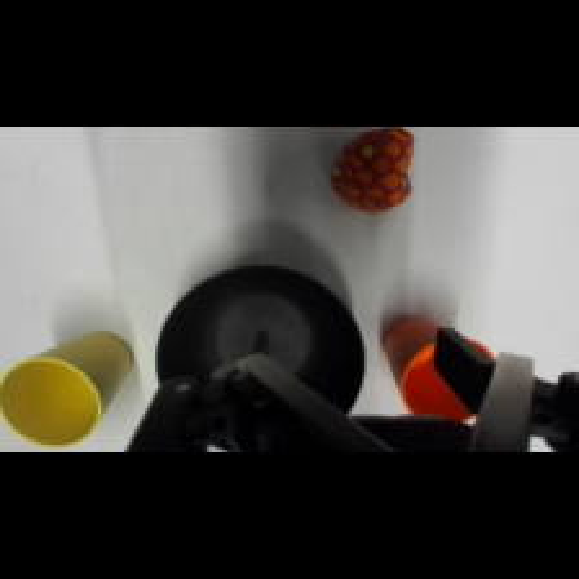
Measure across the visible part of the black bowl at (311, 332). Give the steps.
Real span ~ 16.0 cm
Opposite edges: (171, 316), (362, 348)
Span in pixels = sqrt((362 - 171)**2 + (348 - 316)**2) = 194 px
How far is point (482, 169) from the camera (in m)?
0.289
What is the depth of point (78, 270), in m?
0.298
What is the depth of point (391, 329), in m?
0.316
